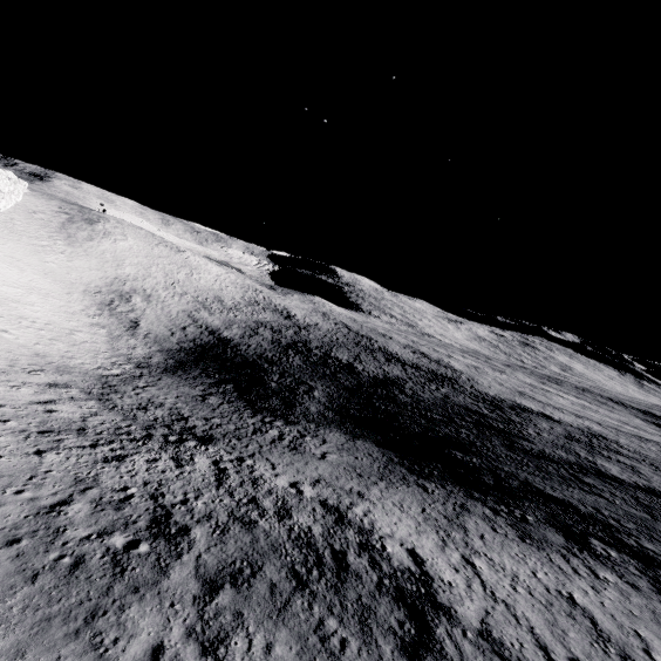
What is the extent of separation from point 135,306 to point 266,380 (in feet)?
104

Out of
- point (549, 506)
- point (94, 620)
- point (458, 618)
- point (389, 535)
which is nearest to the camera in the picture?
point (94, 620)

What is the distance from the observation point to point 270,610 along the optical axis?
11.6 m

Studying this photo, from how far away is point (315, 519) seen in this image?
734 inches

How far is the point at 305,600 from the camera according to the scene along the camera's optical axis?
1238 cm

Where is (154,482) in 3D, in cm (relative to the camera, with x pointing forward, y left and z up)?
(1862, 843, -728)

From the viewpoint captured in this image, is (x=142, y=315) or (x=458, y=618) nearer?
(x=458, y=618)

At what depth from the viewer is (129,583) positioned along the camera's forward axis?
11.3 meters

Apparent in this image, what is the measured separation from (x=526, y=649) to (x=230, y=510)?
40.5 feet

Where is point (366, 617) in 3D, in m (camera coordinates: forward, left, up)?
(12.26, -1.17, -9.15)

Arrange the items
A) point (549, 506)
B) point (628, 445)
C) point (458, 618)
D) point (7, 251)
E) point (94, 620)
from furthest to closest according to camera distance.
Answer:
point (7, 251) → point (628, 445) → point (549, 506) → point (458, 618) → point (94, 620)

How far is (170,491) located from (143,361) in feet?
129

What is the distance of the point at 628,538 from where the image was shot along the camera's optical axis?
23.9m

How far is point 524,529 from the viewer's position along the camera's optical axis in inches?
899

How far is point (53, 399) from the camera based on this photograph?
2840cm

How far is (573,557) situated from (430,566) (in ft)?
32.2

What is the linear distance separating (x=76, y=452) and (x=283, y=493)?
10679 millimetres

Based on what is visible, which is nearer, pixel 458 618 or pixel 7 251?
pixel 458 618

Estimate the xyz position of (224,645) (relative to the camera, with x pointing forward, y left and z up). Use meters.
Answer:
(9.92, 2.67, -7.99)

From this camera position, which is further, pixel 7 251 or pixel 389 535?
pixel 7 251

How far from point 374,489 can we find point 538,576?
1019 centimetres

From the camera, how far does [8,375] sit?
30187 millimetres

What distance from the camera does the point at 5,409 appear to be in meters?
23.1
